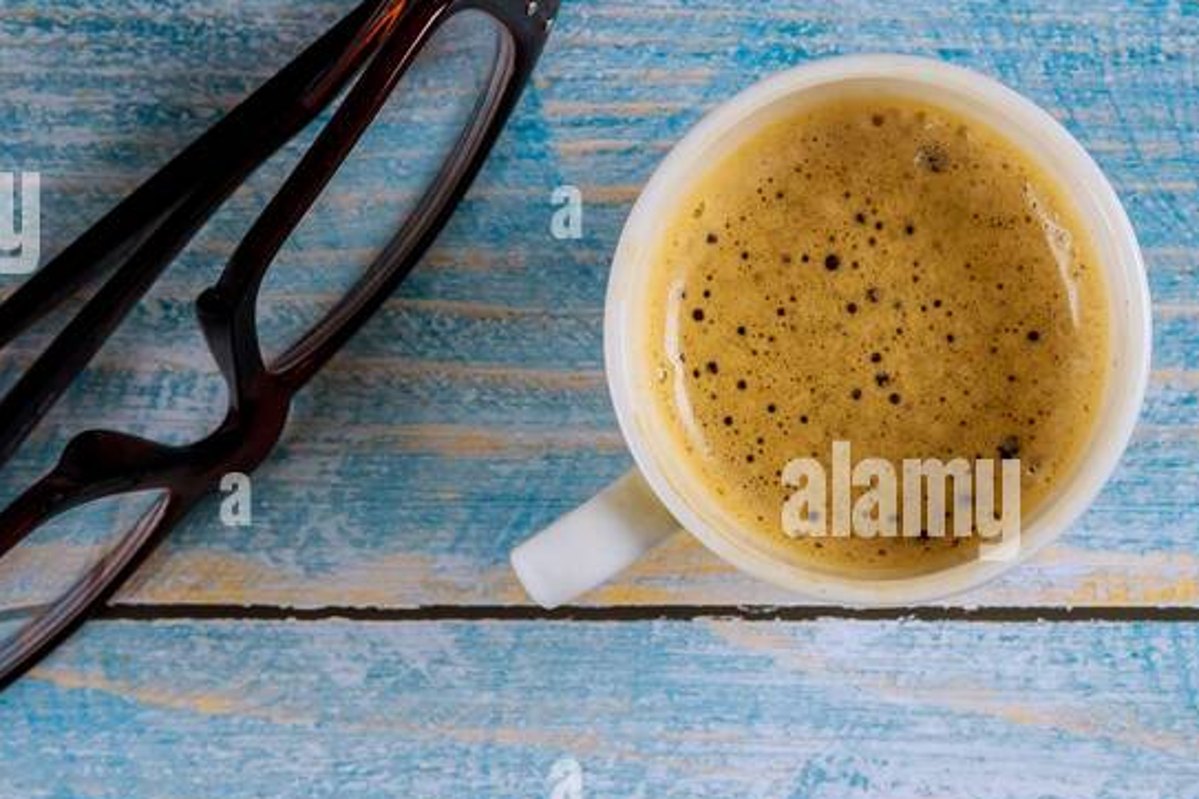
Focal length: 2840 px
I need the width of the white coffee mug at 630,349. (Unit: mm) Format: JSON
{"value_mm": 62}
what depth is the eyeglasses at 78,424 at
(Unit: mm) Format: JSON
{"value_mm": 371}
